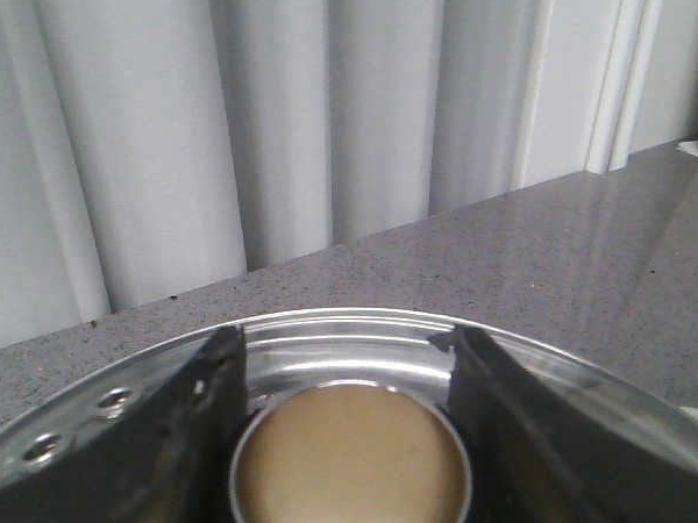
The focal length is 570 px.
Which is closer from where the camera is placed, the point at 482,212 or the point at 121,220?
the point at 121,220

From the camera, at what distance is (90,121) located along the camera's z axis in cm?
41.4

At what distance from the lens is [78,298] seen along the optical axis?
0.45 metres

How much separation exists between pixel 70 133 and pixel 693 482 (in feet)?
1.43

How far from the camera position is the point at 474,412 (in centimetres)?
9.7

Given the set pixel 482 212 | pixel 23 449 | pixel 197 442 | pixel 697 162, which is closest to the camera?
pixel 197 442

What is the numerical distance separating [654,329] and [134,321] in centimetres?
40.3

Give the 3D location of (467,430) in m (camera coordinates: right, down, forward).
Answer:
(0.020, 0.029, 0.100)

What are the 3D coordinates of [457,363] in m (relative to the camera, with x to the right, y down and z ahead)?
(0.020, 0.019, 0.107)

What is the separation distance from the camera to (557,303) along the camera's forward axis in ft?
1.57

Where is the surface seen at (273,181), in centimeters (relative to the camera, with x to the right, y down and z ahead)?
(-6.9, -7.3, 52.4)

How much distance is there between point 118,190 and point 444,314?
0.900ft

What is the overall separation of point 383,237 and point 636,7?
41.9 cm

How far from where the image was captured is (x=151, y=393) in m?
0.09

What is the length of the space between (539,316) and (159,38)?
1.168ft

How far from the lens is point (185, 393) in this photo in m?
0.09

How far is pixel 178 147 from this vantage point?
0.44 meters

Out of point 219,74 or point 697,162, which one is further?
point 697,162

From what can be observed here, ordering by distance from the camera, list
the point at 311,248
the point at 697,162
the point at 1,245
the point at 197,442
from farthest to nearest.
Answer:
the point at 697,162 > the point at 311,248 > the point at 1,245 > the point at 197,442

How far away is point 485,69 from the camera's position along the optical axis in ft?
2.06

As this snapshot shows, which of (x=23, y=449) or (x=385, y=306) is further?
(x=385, y=306)

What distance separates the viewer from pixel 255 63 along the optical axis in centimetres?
47.3

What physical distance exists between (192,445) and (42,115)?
0.38 metres
